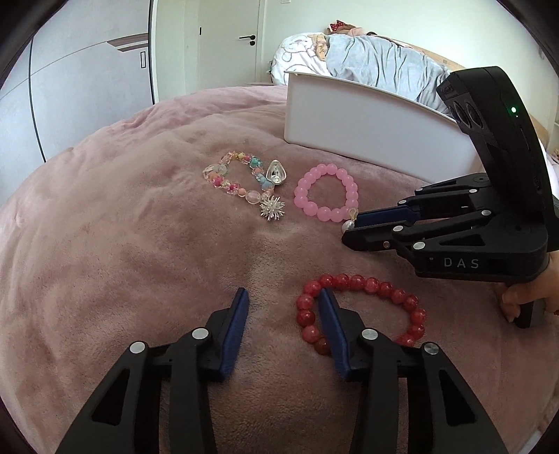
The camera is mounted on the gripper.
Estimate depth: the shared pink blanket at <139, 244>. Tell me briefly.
0.116 m from the camera.
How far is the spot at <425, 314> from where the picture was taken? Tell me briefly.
It's about 0.104 m away.
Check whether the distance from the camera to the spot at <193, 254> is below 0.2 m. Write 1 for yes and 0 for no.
1
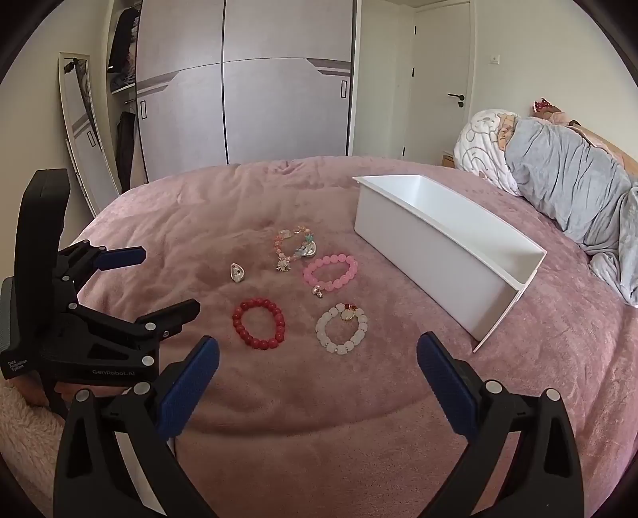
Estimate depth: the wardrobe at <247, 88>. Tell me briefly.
1.287 m from the camera.
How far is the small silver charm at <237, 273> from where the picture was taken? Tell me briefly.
It's about 0.324 m away.
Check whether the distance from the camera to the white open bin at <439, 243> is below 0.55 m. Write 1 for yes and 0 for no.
1
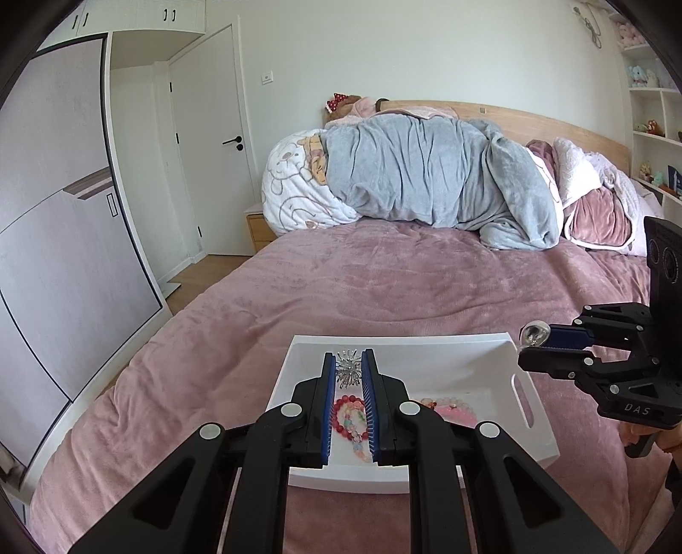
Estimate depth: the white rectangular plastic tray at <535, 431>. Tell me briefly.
0.190 m from the camera.
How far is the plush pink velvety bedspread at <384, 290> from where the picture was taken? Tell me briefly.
It's about 0.588 m away.
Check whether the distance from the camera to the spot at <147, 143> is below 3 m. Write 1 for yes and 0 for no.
1
